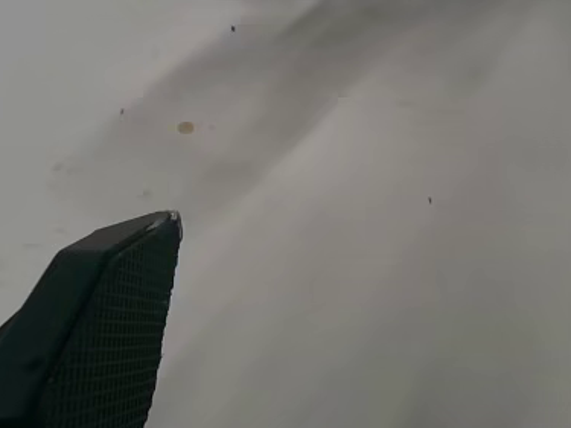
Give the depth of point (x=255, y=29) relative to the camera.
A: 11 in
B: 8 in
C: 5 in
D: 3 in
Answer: A
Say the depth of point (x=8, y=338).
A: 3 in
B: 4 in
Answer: A
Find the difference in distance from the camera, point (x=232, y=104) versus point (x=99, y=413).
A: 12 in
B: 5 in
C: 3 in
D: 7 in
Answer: D
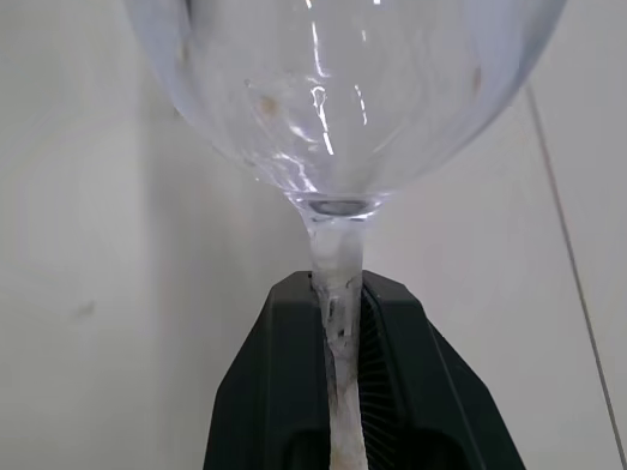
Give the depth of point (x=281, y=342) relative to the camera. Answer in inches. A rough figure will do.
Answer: 3 in
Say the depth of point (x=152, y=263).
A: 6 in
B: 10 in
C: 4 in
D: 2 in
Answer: A
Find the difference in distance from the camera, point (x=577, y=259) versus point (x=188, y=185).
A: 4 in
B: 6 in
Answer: A
